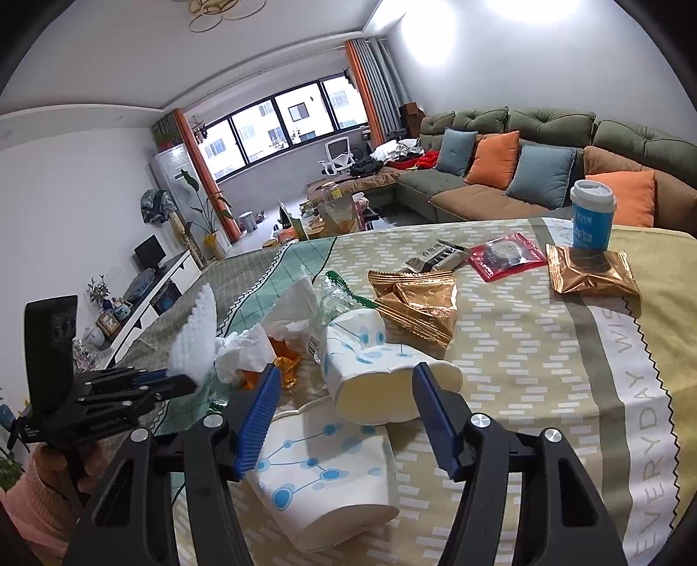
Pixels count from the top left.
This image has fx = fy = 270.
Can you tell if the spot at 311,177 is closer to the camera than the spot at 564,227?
no
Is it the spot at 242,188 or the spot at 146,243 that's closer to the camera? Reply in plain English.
Of the spot at 242,188 and the spot at 146,243, the one in front from the camera's view is the spot at 146,243.
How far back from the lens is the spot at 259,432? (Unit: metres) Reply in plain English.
The spot at 259,432 lies at roughly 0.08 m from the camera.
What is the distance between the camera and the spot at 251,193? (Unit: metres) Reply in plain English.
From the lens, the spot at 251,193 is about 4.25 m away.
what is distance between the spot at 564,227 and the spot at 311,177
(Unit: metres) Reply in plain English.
Straight-line distance, the spot at 564,227 to the spot at 311,177: 4.57 m.
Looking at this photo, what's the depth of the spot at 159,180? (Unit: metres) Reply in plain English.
Looking through the camera, the spot at 159,180 is about 2.55 m away.
